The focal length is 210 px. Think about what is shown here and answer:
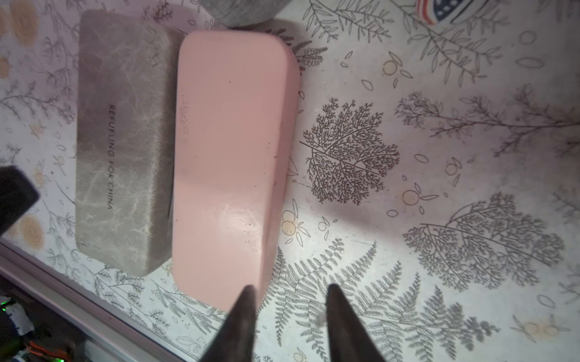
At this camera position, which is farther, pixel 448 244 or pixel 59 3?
pixel 59 3

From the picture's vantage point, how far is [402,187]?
0.448ft

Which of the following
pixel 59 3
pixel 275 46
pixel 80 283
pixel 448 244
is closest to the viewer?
pixel 275 46

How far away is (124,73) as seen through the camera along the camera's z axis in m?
0.137

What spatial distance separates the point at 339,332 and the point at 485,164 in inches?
4.90

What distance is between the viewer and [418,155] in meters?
0.132

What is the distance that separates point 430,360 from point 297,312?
0.094 m

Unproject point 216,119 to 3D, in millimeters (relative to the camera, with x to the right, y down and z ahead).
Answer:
(-44, -34, 127)

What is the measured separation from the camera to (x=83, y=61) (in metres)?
0.142

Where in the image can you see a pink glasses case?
[232,155]

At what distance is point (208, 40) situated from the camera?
121 millimetres

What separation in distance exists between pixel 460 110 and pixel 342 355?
134mm

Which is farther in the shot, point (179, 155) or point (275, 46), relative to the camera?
point (179, 155)

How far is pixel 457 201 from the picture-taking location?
13.1cm

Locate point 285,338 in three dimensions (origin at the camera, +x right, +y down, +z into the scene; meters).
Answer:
(-0.003, 0.118, 0.172)

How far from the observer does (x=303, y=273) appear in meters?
0.160

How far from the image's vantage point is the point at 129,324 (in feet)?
0.706

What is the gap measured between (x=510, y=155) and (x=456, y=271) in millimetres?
71
